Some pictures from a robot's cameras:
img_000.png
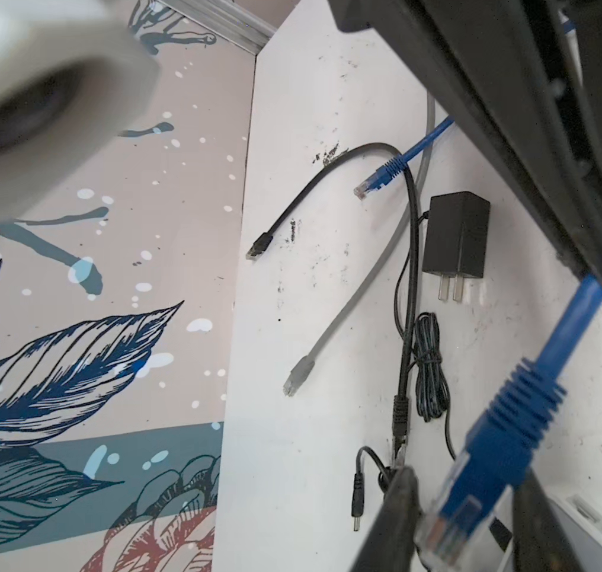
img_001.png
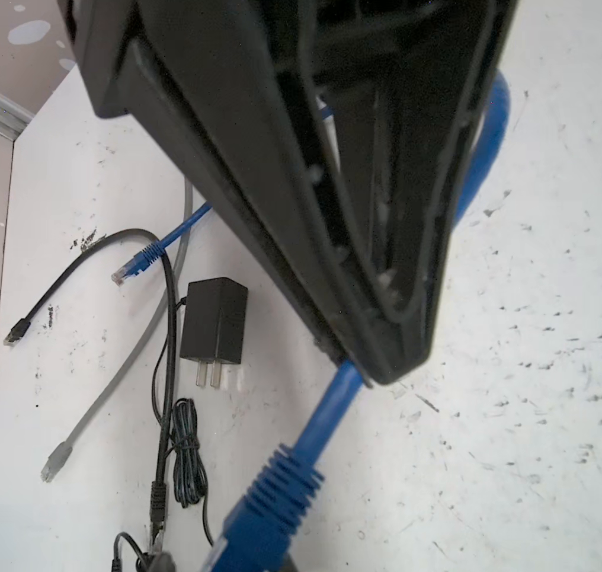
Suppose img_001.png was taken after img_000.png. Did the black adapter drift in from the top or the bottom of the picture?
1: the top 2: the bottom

1

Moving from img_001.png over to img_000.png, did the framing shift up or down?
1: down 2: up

1

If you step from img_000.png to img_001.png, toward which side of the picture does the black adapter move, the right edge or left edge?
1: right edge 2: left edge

2

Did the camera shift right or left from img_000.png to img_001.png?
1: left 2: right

2

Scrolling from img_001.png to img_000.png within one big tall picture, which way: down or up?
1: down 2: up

1

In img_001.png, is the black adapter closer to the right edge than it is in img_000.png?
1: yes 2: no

2

